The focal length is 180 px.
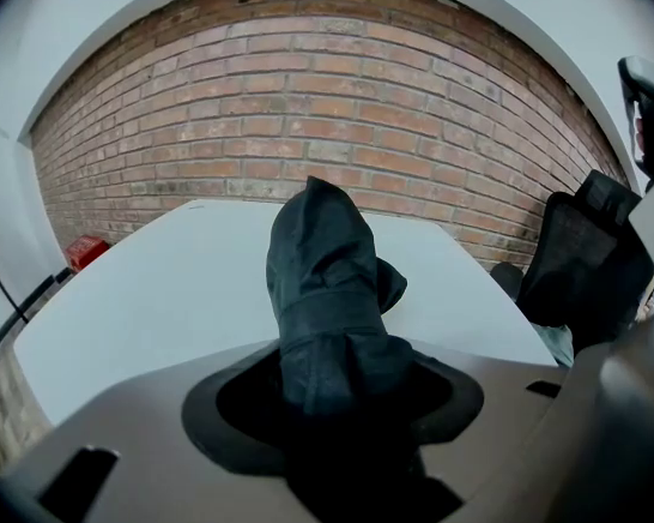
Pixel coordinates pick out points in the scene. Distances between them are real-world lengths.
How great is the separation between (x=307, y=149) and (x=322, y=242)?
0.424m

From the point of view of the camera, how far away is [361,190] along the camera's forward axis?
1.553 feet

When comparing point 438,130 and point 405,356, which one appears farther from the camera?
point 438,130

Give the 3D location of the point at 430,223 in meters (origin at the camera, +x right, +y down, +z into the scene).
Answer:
(0.316, -0.113, 0.500)

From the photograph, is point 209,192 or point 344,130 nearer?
point 344,130

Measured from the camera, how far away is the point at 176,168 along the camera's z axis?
0.442 metres

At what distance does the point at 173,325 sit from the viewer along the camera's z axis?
16.8cm

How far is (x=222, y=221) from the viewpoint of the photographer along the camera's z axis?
38.4cm

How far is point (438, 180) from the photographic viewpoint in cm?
44.5

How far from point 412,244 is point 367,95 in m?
0.383

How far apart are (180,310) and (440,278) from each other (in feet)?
1.261

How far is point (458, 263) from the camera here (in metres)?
0.323

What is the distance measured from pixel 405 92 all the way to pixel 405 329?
52.9cm

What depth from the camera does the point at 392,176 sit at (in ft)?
1.474

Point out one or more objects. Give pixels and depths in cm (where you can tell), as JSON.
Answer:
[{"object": "black folded fabric umbrella", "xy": [324, 295], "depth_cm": 9.9}, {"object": "white square worktop", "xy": [150, 306]}]

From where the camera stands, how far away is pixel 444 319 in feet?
0.684

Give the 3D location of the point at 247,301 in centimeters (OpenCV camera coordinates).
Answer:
(-9.8, 5.0, 21.3)

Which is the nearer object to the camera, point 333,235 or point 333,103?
point 333,235
